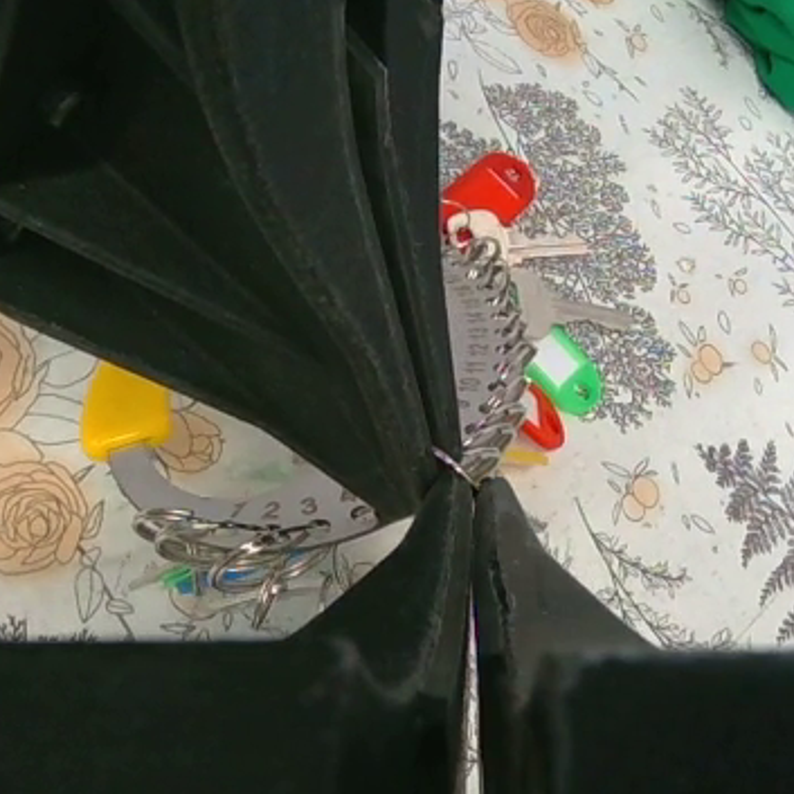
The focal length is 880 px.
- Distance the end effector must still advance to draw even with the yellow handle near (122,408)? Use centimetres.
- ~3.3cm
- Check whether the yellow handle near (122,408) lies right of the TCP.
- No
